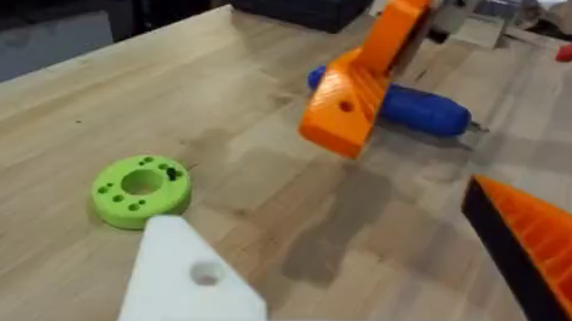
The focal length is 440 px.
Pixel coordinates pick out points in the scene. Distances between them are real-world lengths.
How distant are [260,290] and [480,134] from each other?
14.37 inches

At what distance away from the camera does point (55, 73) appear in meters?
0.601

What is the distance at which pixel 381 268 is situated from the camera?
371mm

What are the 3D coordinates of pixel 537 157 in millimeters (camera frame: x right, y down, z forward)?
(291, -3, 527)

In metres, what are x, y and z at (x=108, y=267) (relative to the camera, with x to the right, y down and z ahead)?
(-0.143, 0.086, 0.345)

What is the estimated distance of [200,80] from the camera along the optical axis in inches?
24.31

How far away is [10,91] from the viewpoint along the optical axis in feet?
1.812

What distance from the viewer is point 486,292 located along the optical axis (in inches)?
14.20

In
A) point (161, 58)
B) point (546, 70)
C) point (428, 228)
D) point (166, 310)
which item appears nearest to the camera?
point (166, 310)

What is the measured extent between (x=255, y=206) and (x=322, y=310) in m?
0.124

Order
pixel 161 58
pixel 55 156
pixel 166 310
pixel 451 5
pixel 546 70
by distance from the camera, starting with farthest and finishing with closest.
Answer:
1. pixel 546 70
2. pixel 161 58
3. pixel 55 156
4. pixel 451 5
5. pixel 166 310

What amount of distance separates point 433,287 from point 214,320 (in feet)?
0.927

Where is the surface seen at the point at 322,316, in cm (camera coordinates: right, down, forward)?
(2.7, 11.7, 32.8)

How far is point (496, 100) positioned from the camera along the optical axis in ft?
2.086

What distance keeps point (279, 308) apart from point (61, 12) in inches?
58.26

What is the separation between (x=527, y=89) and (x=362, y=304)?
496 mm

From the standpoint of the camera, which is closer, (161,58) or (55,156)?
(55,156)

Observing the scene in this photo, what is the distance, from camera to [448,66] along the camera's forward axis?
72.2 cm

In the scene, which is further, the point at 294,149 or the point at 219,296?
the point at 294,149

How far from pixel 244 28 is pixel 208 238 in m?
0.510

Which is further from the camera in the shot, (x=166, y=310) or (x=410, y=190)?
(x=410, y=190)

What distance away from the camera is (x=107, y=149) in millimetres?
472

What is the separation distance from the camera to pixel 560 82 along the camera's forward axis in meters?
0.701
